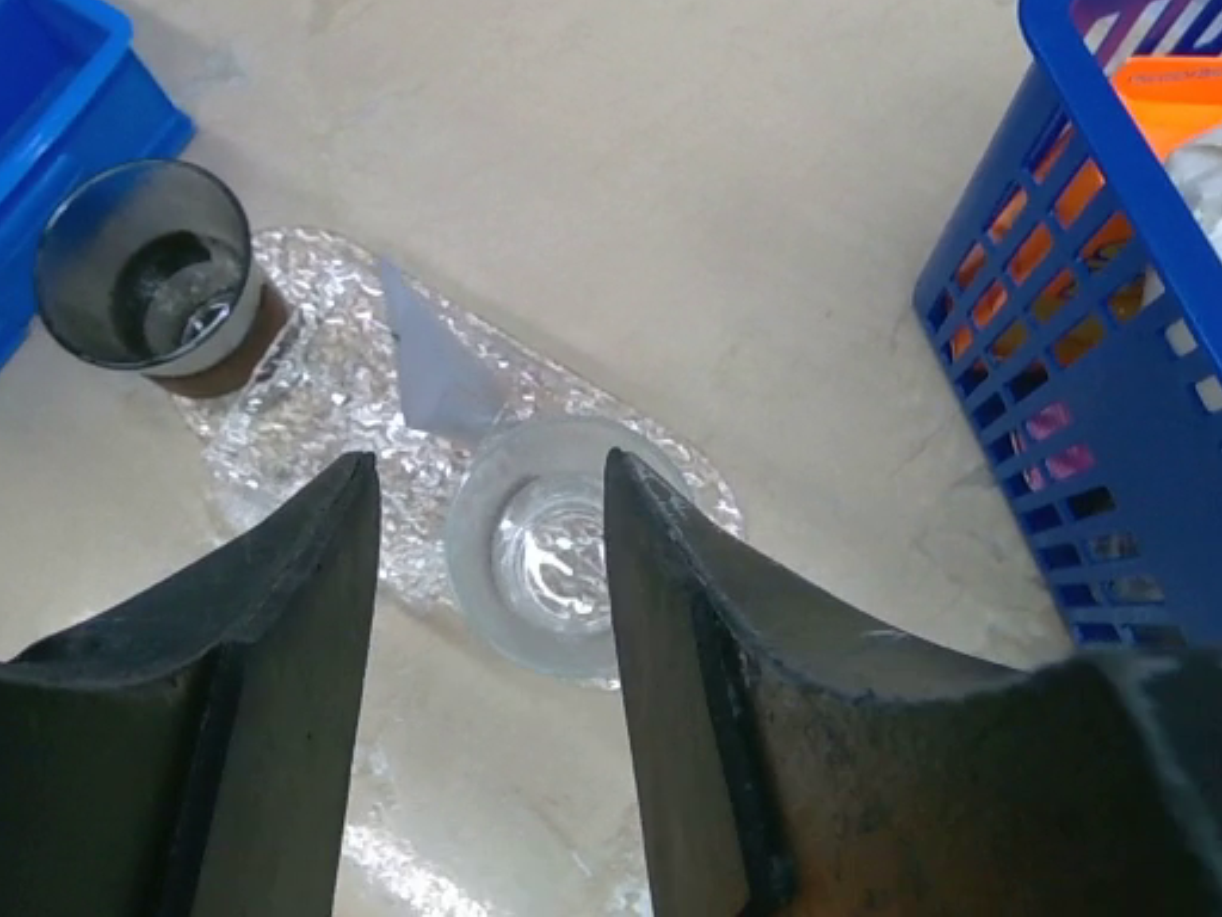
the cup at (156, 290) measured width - 95 mm
